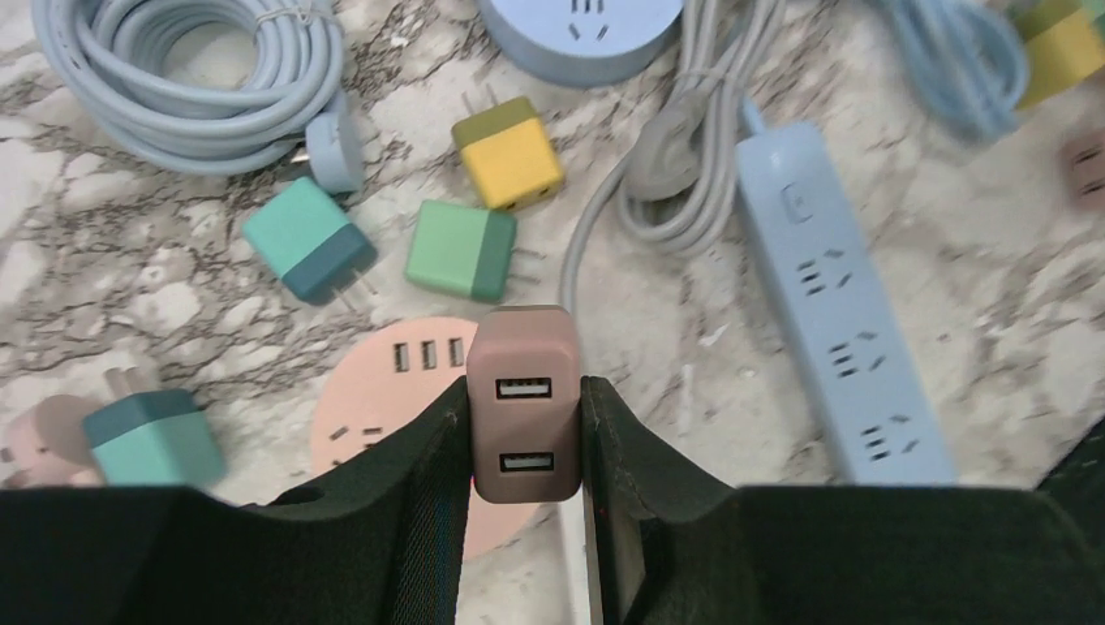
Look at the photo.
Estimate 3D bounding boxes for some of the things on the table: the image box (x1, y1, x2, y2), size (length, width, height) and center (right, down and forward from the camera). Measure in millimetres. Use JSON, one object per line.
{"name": "green usb wall charger", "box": [242, 178, 378, 305], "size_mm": [49, 40, 27], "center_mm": [-110, -31, 265]}

